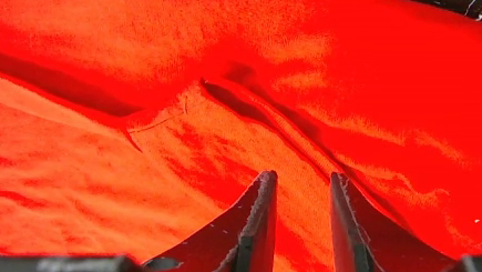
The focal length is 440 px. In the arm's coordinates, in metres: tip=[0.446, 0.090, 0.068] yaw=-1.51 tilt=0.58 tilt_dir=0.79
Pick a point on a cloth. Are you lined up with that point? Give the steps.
Cloth: pixel (123, 92)
Spot straight below the gripper: (349, 122)
Offset right in the picture ≈ -0.136 m
Offset up in the picture ≈ -0.007 m (measured parallel to the ground, though from here the point appears above the landing spot)
Picture right, in the arm's axes = (cos(yaw), sin(yaw)) = (cos(-1.51), sin(-1.51)) = (0.061, -0.998)
Picture up, in the arm's axes = (-sin(yaw), cos(yaw)) = (0.998, 0.061)
Move = offset right × picture right + offset up × picture up = -0.136 × (0.061, -0.998) + (-0.007) × (0.998, 0.061) = (-0.015, 0.135) m
New position = tip + move = (0.446, 0.090) + (-0.015, 0.135) = (0.431, 0.225) m
Distance to move = √((-0.015)² + 0.135²) = 0.136 m
Lined up (within 0.02 m)? 0.136 ≥ 0.02, so no
